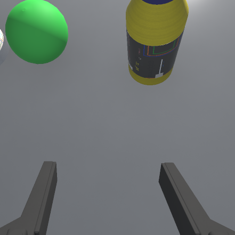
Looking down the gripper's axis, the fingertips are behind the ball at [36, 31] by five inches.
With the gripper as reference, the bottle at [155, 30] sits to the right.
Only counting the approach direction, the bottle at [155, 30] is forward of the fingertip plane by three inches.
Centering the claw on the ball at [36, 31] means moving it two inches left and three inches up.
